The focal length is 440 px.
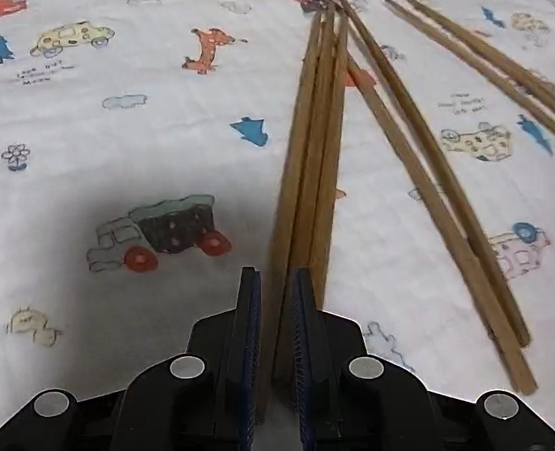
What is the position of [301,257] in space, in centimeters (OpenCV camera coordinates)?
(0.9, 1.2, 16.7)

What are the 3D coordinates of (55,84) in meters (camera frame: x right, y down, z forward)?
(-0.114, -0.069, 0.195)

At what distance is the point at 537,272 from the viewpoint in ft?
0.601

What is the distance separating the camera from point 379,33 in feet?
0.865

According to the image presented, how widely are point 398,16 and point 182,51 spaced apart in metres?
0.162

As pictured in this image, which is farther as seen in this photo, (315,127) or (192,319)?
(315,127)

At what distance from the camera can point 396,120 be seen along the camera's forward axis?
221 millimetres

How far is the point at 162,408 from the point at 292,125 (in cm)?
15.8

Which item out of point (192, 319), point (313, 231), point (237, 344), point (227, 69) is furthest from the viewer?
point (227, 69)

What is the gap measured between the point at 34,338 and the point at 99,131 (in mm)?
97

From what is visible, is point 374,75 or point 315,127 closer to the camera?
point 315,127

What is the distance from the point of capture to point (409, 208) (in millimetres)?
191

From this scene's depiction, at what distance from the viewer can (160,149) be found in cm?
18.5

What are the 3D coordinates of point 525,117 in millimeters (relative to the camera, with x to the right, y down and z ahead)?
(161, -65, 246)

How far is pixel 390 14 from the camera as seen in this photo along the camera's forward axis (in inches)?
11.10

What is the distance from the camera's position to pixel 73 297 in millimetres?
144

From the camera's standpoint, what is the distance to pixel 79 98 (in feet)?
0.631

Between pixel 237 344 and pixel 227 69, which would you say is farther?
pixel 227 69

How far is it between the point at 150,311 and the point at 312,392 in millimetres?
84

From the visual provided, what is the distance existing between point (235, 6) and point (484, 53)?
0.181 metres

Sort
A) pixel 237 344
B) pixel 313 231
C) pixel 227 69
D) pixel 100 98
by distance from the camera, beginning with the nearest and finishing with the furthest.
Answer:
pixel 237 344 → pixel 313 231 → pixel 100 98 → pixel 227 69

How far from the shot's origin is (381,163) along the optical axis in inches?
8.00

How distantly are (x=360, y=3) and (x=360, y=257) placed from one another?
0.203 meters
